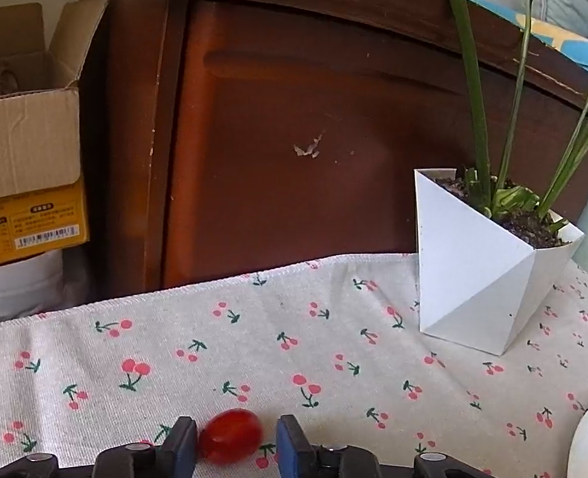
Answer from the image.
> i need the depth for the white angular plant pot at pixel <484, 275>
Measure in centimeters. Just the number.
21.7
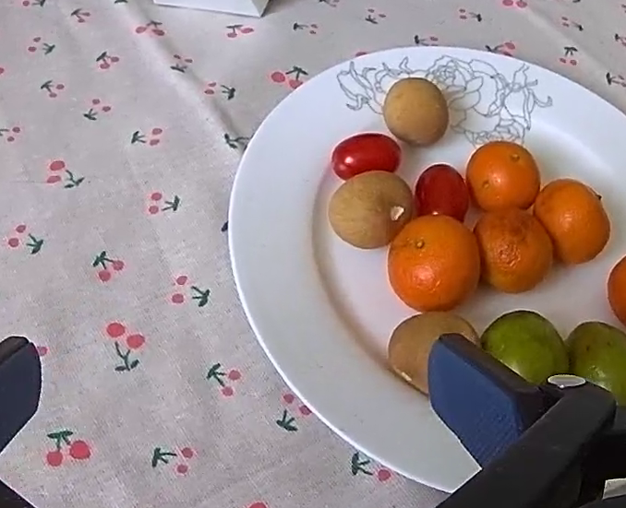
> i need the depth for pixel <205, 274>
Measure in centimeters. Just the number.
24.4
